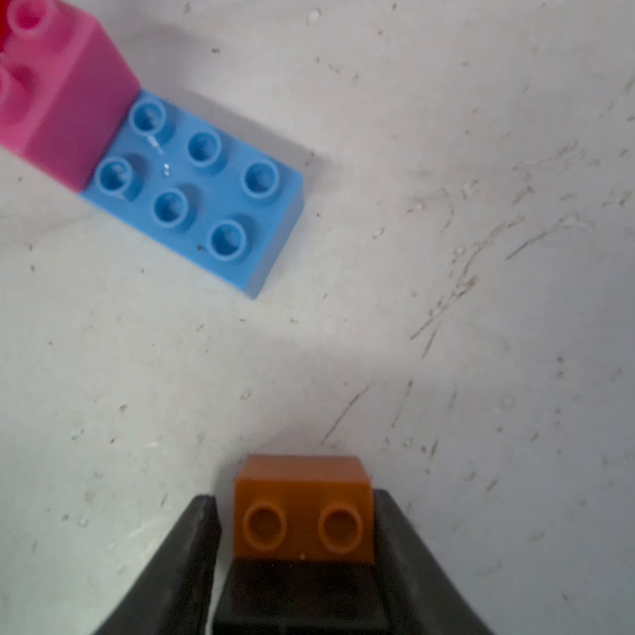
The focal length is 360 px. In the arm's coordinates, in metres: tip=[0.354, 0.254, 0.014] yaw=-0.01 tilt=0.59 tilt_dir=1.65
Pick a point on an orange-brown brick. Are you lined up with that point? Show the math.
Orange-brown brick: pixel (301, 478)
Going straight down, the gripper lands at: (289, 513)
Error right in the image ≈ 0.003 m
Error up in the image ≈ 0.012 m
Image right, in the arm's axes = (cos(yaw), sin(yaw)) = (cos(-0.01), sin(-0.01)) = (1.000, -0.010)
Image up, in the arm's axes = (-sin(yaw), cos(yaw)) = (0.010, 1.000)
Move = error right * image right + error up * image up = 0.003 * (1.000, -0.010) + 0.012 * (0.010, 1.000) = (0.003, 0.012) m
New position = tip + move = (0.354, 0.254) + (0.003, 0.012) = (0.357, 0.266) m
Length of the move = sqrt(0.003^2 + 0.012^2) = 0.012 m
Lined up (within 0.02 m)? 0.012 < 0.02, so yes
